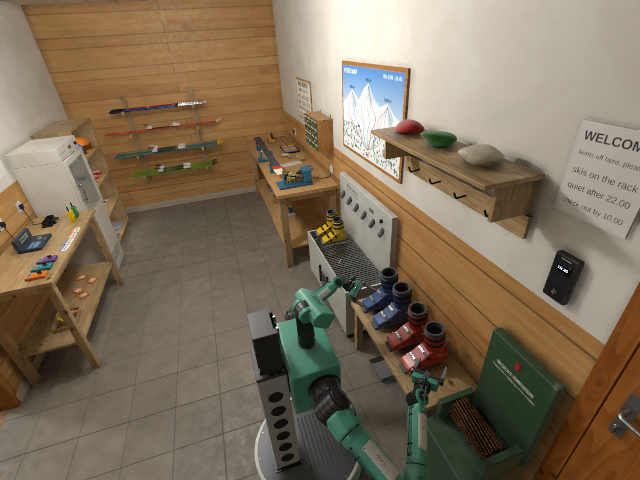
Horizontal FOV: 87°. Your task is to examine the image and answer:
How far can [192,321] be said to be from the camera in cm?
305.1

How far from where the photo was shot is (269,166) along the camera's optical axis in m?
3.72

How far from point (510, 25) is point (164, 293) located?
3.40 metres

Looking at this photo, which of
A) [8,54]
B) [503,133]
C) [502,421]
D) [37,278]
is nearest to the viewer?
[503,133]

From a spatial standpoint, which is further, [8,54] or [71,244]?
[8,54]

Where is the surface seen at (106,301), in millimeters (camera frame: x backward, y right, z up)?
(-3360, -2112, -609)

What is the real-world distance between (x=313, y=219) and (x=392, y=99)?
216.4cm

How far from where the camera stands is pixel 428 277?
2121 mm

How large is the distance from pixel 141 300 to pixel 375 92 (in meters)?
2.86

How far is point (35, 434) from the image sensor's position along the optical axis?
7.313 feet

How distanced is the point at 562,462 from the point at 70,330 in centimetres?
298.3

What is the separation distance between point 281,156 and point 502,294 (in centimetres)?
327.5

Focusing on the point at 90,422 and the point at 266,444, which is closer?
the point at 266,444

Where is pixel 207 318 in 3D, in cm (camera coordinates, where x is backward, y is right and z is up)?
(-307.3, -101.8, -71.0)

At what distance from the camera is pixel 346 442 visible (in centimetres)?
121.1

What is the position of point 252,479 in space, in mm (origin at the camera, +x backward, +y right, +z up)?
(-1929, -383, -1360)

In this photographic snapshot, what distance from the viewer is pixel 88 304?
2.87 metres

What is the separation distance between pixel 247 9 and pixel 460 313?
4.54 m

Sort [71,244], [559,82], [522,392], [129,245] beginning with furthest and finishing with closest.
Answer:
[129,245]
[71,244]
[522,392]
[559,82]

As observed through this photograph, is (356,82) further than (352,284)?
Yes

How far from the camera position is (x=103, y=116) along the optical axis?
4446 mm

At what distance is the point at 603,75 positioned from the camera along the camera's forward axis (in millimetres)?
974

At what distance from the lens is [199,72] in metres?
4.54
